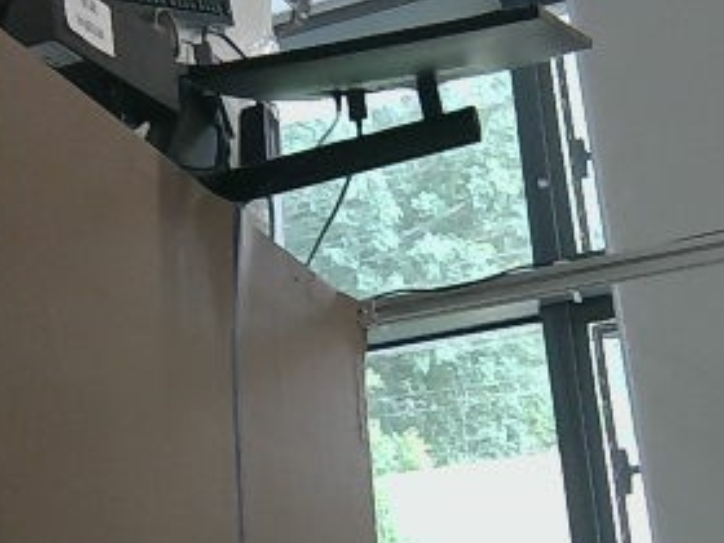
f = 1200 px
camera depth of the spot at (107, 355) ... 0.92 metres
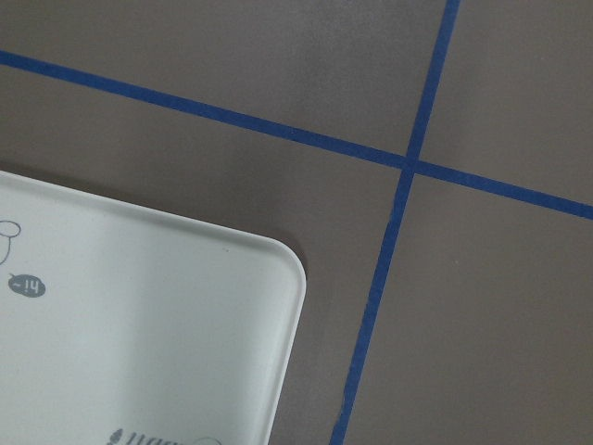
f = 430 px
camera depth of the spot at (282, 206) ... 0.33 metres
